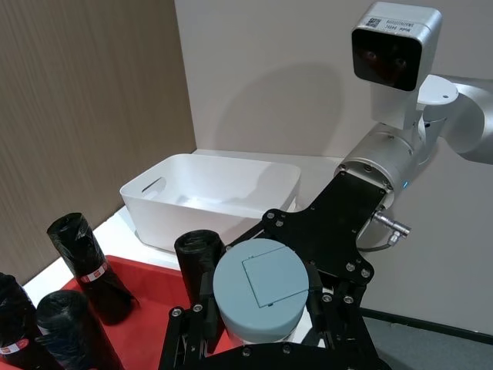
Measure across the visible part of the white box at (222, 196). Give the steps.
Actual size ~ 30.8 cm
Opposite edges: (128, 209), (298, 186)
Size in pixels = sqrt((298 - 128)**2 + (209 - 186)**2) = 172 px
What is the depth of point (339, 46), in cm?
76.6
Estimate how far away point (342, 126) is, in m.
0.855
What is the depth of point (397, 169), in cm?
25.3
